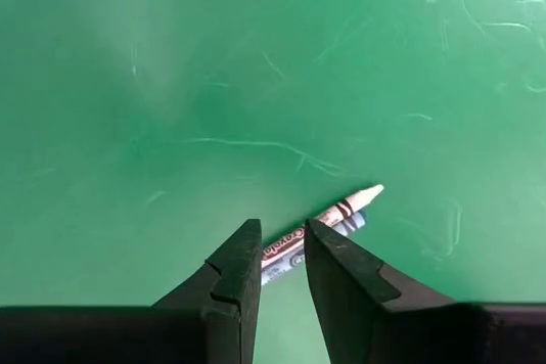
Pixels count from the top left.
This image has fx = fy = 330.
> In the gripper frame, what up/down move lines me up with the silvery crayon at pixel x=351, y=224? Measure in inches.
down by 1.1in
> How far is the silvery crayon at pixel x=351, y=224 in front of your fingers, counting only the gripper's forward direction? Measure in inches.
about 2.5in
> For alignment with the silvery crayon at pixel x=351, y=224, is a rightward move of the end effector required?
yes
